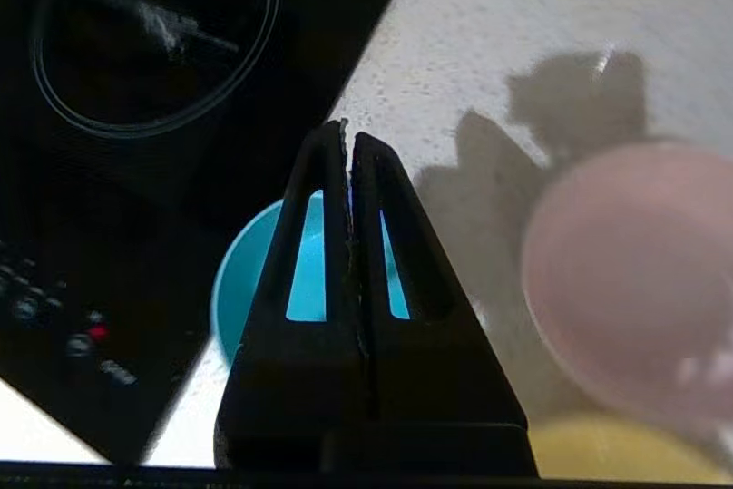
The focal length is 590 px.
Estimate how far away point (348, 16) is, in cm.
36.6
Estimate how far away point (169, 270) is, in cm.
35.0
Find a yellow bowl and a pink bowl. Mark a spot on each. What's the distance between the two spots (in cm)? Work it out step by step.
Yellow bowl: at (620, 458), depth ≈ 27.1 cm
Pink bowl: at (684, 279), depth ≈ 27.6 cm
Offset across the image ≈ 8.8 cm
Depth offset = 27.6 - 27.1 = 0.5 cm
Straight-line distance = sqrt(offset across the image^2 + depth offset^2) = sqrt(8.8^2 + 0.5^2) = 8.8 cm
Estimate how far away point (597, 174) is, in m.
0.299
